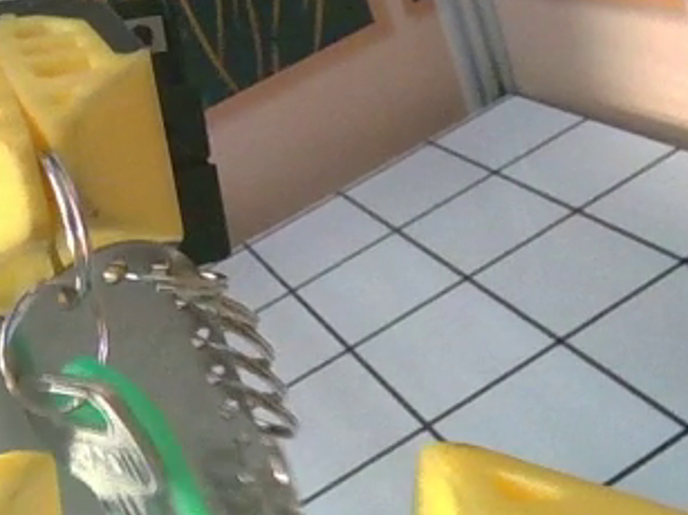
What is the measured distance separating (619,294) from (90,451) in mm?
513

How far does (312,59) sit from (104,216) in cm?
72.7

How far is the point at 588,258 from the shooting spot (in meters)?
0.634

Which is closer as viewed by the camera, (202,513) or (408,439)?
(202,513)

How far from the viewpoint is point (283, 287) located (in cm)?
72.4

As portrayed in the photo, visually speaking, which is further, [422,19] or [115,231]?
[422,19]

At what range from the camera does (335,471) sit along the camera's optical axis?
54.6cm

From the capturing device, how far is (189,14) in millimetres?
764

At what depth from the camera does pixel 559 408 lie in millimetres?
535

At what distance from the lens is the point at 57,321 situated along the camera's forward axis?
0.405ft

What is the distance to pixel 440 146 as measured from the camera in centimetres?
83.5

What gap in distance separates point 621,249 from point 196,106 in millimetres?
477

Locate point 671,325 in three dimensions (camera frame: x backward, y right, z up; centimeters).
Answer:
(-56.1, 19.1, -3.9)

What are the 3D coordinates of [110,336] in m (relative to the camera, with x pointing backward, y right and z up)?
(-0.122, -0.033, -0.011)

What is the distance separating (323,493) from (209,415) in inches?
16.66

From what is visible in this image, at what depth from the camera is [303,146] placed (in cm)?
85.9

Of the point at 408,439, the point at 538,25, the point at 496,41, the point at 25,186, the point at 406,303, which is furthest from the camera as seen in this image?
the point at 496,41
